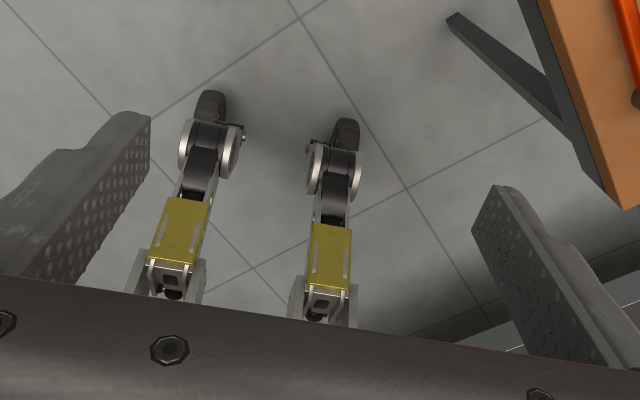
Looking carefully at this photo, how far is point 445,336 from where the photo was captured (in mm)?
1799

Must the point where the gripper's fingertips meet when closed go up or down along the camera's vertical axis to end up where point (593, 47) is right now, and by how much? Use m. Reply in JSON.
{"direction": "up", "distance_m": 0.129}

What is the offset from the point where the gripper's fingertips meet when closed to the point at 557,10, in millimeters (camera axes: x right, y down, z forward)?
(204, -156, 246)

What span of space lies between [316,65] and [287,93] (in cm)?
11.2

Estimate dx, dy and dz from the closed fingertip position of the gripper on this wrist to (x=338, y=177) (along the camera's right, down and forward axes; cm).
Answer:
(3.3, -3.3, 68.3)

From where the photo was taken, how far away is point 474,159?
54.77 inches

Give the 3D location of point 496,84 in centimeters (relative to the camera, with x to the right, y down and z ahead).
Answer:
(48.5, -31.7, 126.9)

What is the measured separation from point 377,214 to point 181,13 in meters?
0.815

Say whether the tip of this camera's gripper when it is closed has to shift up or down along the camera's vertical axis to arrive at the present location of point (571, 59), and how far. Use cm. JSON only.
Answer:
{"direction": "up", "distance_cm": 12.0}

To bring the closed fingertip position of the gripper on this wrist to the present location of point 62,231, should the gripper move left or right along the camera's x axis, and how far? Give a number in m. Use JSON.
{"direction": "left", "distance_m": 0.053}

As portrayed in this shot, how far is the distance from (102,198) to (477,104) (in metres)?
1.315

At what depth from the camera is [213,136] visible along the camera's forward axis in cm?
81.9

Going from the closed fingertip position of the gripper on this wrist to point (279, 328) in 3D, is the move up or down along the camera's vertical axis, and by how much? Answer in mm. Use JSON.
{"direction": "down", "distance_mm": 25}

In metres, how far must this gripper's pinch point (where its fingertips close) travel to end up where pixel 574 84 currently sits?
0.395

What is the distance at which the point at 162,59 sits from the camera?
123.3cm

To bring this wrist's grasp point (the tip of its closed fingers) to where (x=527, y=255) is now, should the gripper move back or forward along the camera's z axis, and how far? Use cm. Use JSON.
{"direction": "back", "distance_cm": 2.7}

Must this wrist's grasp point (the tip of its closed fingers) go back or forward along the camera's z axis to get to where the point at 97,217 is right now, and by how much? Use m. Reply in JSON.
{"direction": "back", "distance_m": 0.043}

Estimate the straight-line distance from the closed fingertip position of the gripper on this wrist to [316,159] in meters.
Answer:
0.687

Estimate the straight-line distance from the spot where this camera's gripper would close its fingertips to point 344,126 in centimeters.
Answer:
105.8

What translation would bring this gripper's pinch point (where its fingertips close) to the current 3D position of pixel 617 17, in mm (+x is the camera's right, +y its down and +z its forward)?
(253, -148, 242)
